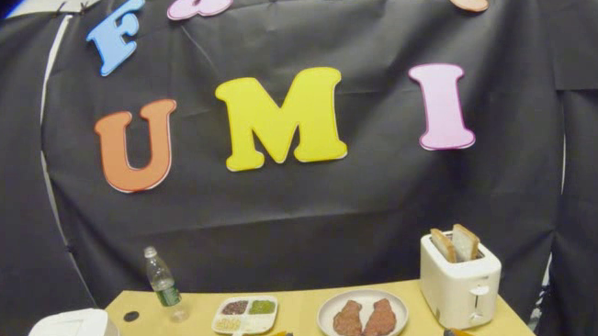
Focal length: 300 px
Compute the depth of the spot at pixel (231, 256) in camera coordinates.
The distance from the camera to the spot at pixel (231, 256) is 34.1 in.
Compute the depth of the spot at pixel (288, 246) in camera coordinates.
The distance from the camera to the spot at pixel (288, 246) is 33.5 in.
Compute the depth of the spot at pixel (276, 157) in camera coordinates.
The distance from the camera to the spot at pixel (276, 157) is 33.7 in.
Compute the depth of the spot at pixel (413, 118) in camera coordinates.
The distance from the camera to the spot at pixel (413, 118) is 31.8 in.
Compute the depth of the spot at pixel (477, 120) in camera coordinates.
The distance from the camera to the spot at pixel (477, 120) is 30.7 in.
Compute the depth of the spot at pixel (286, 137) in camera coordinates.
The distance from the camera to the spot at pixel (286, 137) is 33.6 in.
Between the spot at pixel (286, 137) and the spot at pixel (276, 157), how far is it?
Between the spot at pixel (276, 157) and the spot at pixel (286, 137), the distance is 2.8 in.
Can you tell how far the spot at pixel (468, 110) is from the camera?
In this image, the depth of the spot at pixel (468, 110) is roughly 30.8 in.
